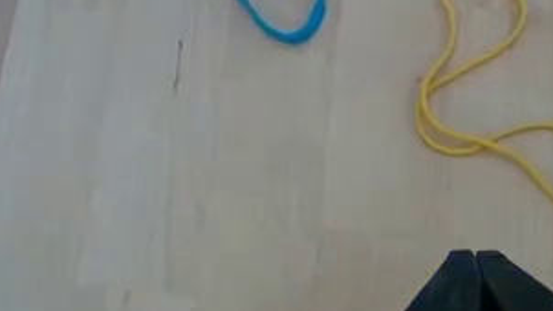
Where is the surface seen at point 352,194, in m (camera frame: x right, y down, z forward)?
(0.031, 0.016, 0.235)

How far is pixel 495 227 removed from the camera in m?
0.221

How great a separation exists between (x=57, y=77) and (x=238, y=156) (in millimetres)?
85

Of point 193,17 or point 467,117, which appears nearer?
point 467,117

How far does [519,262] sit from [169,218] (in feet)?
0.454

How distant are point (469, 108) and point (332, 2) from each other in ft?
0.246

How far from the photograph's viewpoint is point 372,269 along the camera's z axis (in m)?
0.226

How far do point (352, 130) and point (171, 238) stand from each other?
3.27 inches

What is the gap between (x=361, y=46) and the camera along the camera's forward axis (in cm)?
25.0

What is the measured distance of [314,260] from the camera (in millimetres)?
231

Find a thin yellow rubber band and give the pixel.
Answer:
(433, 85)

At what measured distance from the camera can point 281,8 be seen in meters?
0.261

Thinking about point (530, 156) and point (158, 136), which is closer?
point (530, 156)

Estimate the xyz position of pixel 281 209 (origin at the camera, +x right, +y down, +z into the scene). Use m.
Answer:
(0.003, 0.021, 0.239)

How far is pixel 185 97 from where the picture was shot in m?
0.258

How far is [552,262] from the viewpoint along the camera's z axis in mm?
213

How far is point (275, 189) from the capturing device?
0.241 m

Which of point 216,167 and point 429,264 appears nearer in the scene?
point 429,264
